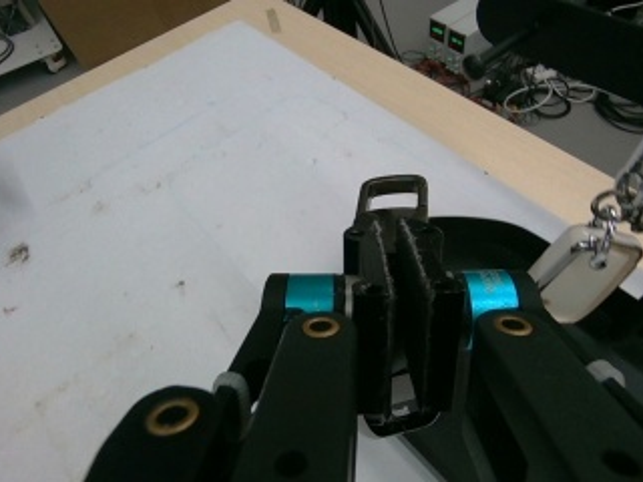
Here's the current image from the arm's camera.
**Question:** Distance, the point at 107,65 to the pale translucent tag at 587,268 in mm?
**Answer:** 595 mm

**Question:** Along the viewing direction, how far away is the pale translucent tag at 587,268 in mm?
**Answer:** 191 mm

**Question:** Is the distance from the camera to the point at 525,79 smaller than the distance from the camera to the point at 364,47?
**Answer:** No

**Question:** Which has the larger distance to the camera, the point at 585,392 or the point at 107,65?
**Answer:** The point at 107,65

**Question:** Give the depth of the point at 111,424 relative to the camera. Report lengths in mm.
**Answer:** 281 mm

**Question:** How far away from the viewer does the point at 71,248 sit in mm?
**Answer:** 376 mm

**Question:** distance camera the point at 507,155
Report lengths in mm.
**Answer:** 390 mm

